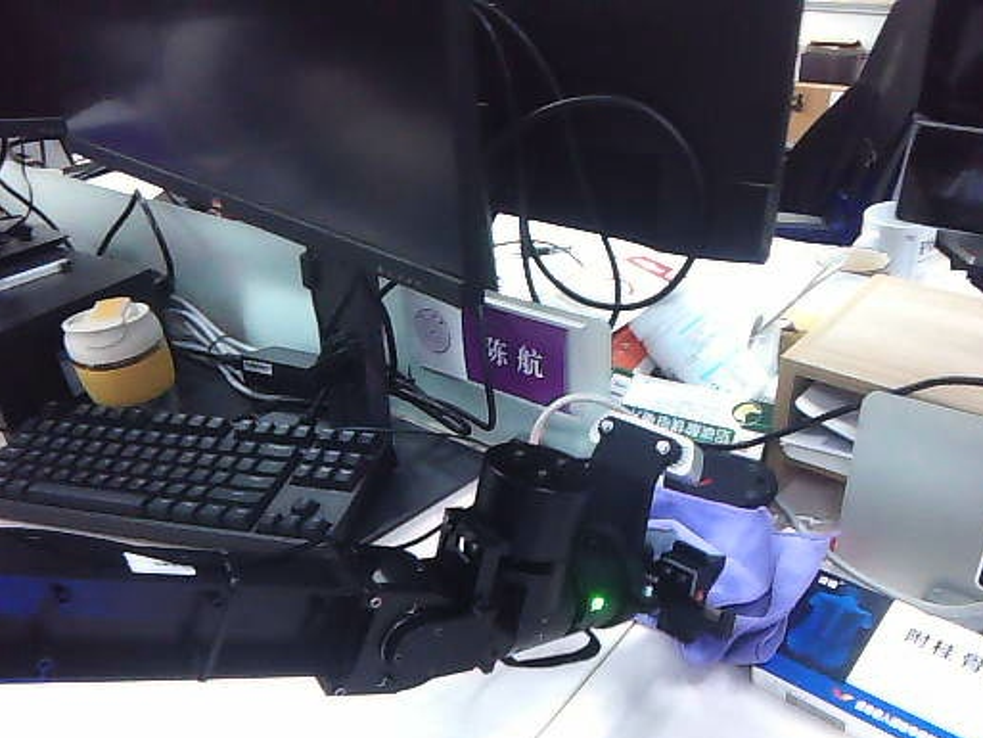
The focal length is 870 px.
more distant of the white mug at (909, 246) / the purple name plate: The white mug
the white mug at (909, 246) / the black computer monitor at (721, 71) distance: 46.9 centimetres
